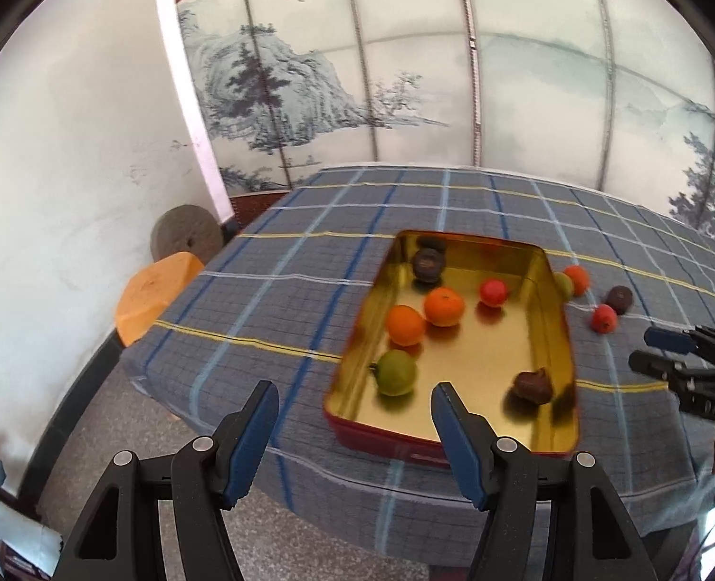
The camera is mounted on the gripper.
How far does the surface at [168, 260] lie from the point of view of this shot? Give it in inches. Approx. 33.2 inches
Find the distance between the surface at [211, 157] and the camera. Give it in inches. Approx. 58.6 inches
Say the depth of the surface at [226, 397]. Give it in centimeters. Approx. 24.6 centimeters
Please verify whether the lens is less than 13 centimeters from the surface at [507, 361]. No
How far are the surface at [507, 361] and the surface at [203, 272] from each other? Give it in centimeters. Approx. 43.7 centimeters
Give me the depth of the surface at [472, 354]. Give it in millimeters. Approx. 251 millimeters
